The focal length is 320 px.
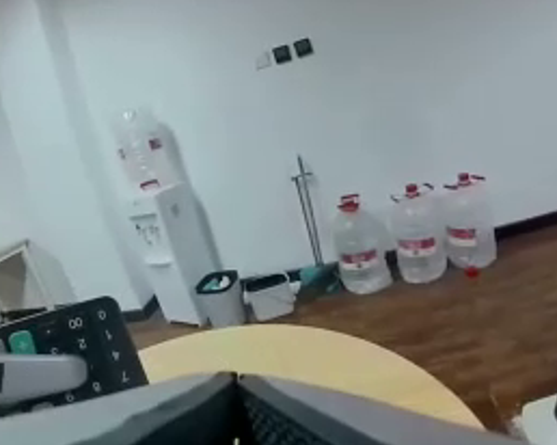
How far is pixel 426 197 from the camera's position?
160.8 centimetres

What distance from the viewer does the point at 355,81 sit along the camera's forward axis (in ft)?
5.165

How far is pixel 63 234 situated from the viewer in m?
1.766

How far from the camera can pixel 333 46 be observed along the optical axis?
153.0cm

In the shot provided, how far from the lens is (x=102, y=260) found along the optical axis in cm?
179.8

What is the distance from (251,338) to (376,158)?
4.660ft

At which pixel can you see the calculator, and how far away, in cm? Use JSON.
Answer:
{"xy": [74, 340], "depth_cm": 19.6}

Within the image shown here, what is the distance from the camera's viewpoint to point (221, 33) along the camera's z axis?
1.540 m

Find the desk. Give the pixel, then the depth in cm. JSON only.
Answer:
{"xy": [292, 359], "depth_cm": 42.1}

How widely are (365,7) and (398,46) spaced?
0.251 meters

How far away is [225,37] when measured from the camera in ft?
5.072

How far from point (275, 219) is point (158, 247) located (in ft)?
2.153

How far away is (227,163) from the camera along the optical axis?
1748mm

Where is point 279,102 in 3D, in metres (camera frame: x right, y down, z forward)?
(0.014, -0.620, 1.637)

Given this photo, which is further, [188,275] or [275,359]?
[188,275]

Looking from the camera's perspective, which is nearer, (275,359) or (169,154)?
(275,359)

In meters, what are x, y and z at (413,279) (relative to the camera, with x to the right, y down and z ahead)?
(0.716, 0.299, 1.682)

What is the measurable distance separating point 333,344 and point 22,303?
301.1 centimetres
